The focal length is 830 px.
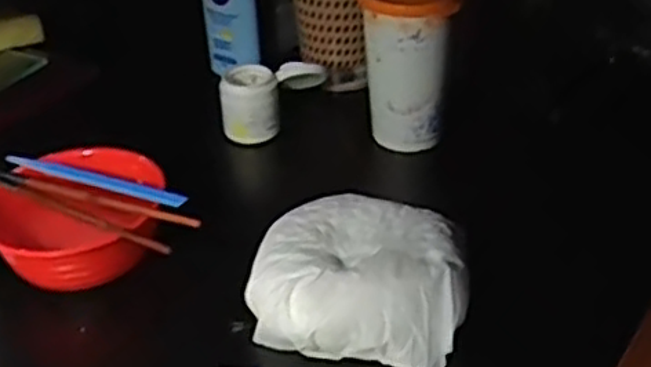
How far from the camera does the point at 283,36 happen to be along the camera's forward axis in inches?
29.98

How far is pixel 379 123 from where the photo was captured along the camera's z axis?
0.64m

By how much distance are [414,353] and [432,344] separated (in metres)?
0.01

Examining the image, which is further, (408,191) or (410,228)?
(408,191)

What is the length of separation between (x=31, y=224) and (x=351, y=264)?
20.4cm

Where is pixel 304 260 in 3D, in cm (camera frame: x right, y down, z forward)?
(-1.2, 4.4, 47.8)

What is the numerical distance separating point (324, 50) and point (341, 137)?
82mm

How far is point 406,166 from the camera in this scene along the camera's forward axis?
654 mm

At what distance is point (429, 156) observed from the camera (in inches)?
25.40

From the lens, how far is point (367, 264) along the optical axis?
46.8cm

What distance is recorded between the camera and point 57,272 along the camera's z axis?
0.50 metres

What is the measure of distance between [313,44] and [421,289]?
309 millimetres

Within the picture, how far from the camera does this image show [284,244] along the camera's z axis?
0.49 m

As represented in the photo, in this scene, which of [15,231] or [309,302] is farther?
[15,231]

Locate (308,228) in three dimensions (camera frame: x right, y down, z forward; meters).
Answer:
(-0.010, 0.028, 0.511)

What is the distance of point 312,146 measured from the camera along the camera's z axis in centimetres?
67.2

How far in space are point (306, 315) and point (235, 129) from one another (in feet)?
0.77

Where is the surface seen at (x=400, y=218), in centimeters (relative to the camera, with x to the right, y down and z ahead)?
(4.7, 2.2, 50.9)

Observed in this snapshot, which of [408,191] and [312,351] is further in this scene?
[408,191]

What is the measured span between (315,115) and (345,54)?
2.46 inches

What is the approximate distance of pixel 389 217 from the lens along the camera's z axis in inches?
19.98

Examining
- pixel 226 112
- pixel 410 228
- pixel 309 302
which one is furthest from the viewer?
pixel 226 112

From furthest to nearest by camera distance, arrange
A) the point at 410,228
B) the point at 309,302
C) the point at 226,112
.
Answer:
the point at 226,112, the point at 410,228, the point at 309,302
